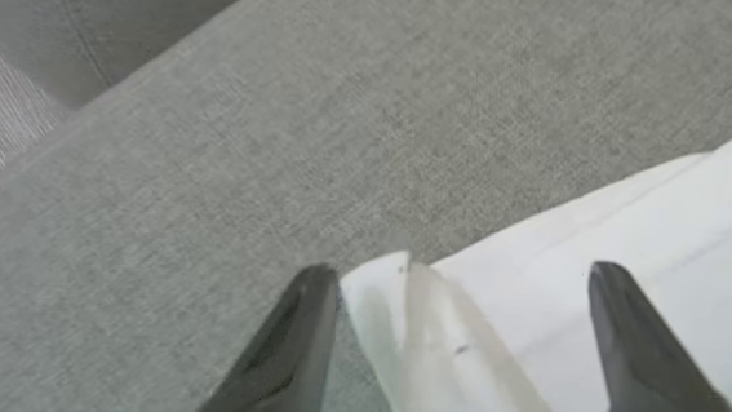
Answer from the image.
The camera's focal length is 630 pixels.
Question: From where this photo was taken, how far away is the spot at <248, 311> in cm? Leave out the unit.
Answer: 14.4

Question: Find which of the spot at <523, 132> and the spot at <185, 84> lies farther from the camera.
Answer: spot at <185, 84>

Question: Report the point-to-point distance between the spot at <523, 132> and the spot at <465, 269>. Answer in cm. Leave out the unit.
Answer: 3.7

Question: What's the camera depth reading for the spot at <532, 304> in cm? Leave out the unit.
Answer: 13.4

Question: How much distance separates the camera from the spot at <465, 269> in cm? Leave out the unit.
Answer: 14.0

Question: dist the spot at <532, 304> to the spot at <248, 311> in cm? Leave out the unit.
Answer: 6.3

Question: Could you estimate how far the spot at <700, 164> is from the camera in cm? Leave out the unit.
Answer: 14.1

Question: What is the distance between the camera and the spot at <704, 178> in cm? Leave out the unit.
Answer: 13.9

